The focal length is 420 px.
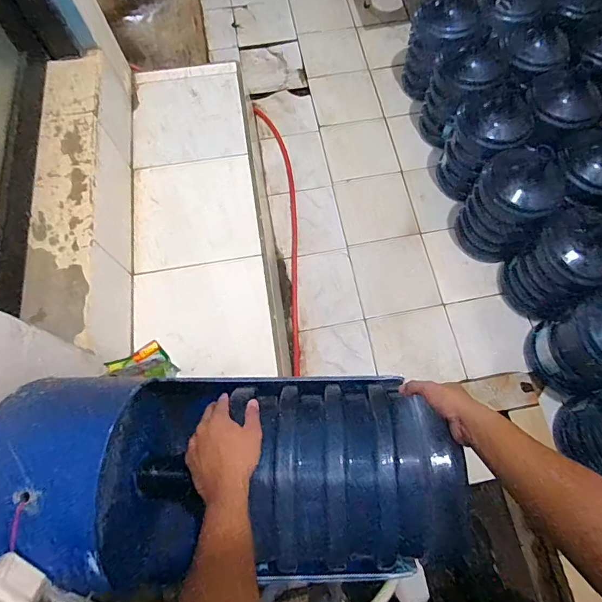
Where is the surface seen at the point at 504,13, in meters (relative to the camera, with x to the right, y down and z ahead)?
(0.759, -1.075, 1.461)

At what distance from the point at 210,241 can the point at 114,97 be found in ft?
1.875

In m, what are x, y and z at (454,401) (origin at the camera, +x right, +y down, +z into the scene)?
(0.206, 0.133, 0.567)

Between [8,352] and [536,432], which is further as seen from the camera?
[536,432]

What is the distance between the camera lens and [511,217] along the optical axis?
130.4 centimetres

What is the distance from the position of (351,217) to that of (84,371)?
3.480 ft

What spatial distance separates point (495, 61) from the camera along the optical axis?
4.690ft

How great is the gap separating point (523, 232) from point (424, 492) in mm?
1008

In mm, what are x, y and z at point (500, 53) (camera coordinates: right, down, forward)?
(724, -900, 1431)

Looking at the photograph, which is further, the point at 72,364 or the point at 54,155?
the point at 54,155

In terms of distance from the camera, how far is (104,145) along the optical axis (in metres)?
1.230

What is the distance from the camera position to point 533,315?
1.404m

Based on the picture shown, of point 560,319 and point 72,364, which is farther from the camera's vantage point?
point 560,319

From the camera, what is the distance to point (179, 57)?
199.0 cm

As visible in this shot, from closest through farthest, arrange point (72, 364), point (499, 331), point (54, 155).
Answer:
point (72, 364)
point (54, 155)
point (499, 331)

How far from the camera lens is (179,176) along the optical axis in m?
1.431

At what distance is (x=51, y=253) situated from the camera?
1071mm

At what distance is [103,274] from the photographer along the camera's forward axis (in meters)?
1.133

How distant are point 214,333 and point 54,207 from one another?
0.525 m

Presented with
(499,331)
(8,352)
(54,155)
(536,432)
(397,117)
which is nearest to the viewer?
(8,352)

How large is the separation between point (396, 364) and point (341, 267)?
0.410 metres

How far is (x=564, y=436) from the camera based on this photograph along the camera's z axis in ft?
4.134

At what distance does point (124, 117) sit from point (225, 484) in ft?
4.380
